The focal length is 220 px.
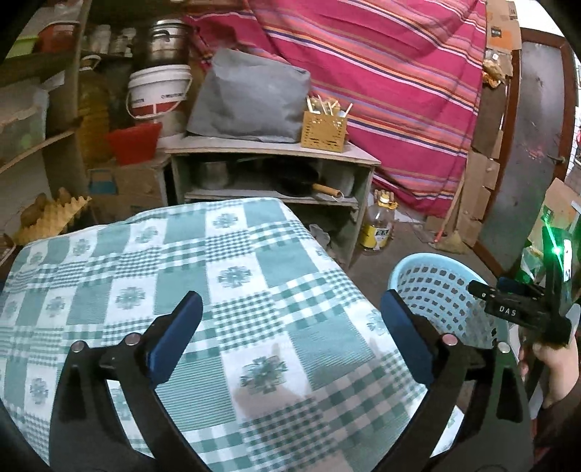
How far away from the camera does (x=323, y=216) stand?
112.5 centimetres

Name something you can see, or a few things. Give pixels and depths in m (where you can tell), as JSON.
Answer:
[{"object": "white bucket", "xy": [159, 90], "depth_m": 0.664}, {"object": "low wooden shelf", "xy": [275, 153], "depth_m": 0.703}, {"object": "desk", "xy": [225, 290], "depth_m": 0.285}, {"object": "metal pot", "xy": [163, 39]}, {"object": "grey bag", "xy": [251, 97], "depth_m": 0.689}, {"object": "striped red cloth", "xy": [380, 80], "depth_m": 0.884}]

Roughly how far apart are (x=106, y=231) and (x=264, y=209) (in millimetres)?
343

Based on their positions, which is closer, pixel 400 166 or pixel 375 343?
pixel 375 343

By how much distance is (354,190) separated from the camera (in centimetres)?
88.0

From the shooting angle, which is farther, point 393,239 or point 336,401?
point 393,239

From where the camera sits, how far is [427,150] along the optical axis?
1106mm

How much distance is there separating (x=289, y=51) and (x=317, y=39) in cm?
14.9

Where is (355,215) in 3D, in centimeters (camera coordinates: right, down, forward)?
(26.8, -6.5, 89.6)

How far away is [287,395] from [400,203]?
143.5cm

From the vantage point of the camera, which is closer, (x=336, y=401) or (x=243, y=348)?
(x=336, y=401)

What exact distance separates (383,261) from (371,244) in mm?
125

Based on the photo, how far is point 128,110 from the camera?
0.680 metres

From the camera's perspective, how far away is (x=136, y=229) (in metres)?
0.360

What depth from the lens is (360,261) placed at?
1134 millimetres

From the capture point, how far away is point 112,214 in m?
0.638

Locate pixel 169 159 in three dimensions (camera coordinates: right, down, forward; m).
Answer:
(-0.432, -0.256, 0.690)

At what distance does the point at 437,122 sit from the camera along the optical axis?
1.009 metres
